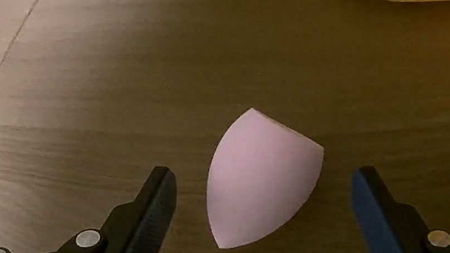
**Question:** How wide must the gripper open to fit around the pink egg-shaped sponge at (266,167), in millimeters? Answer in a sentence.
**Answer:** The pink egg-shaped sponge at (266,167) is roughly 33 mm across.

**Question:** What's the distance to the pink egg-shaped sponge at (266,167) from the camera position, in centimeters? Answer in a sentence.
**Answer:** From the viewpoint of this photo, the pink egg-shaped sponge at (266,167) is 10.4 cm away.

